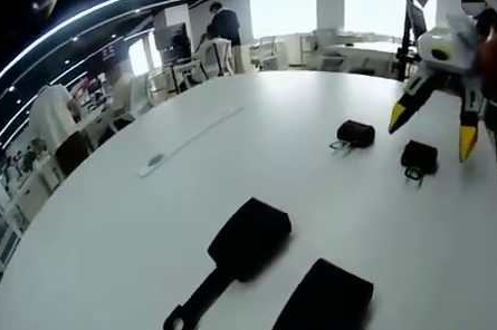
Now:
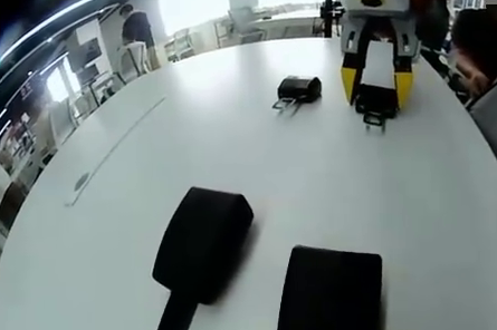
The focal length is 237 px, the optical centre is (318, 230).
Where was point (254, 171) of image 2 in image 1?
[303, 195]
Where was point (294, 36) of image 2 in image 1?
[371, 69]
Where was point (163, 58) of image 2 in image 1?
[247, 60]
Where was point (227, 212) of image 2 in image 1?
[272, 223]
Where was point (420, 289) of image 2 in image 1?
[399, 315]
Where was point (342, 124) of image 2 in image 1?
[386, 171]
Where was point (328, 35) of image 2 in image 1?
[401, 76]
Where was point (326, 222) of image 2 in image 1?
[345, 248]
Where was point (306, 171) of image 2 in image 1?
[343, 205]
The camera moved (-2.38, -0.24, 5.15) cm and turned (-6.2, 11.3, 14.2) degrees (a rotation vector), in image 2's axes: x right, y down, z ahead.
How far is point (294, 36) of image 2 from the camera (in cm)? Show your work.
In image 1: (371, 69)
Lens distortion: too large to triangulate
Depth by eye ≈ 173.6 cm
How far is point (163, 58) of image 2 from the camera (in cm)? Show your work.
In image 1: (247, 60)
Lens distortion: too large to triangulate
Depth by eye ≈ 212.8 cm
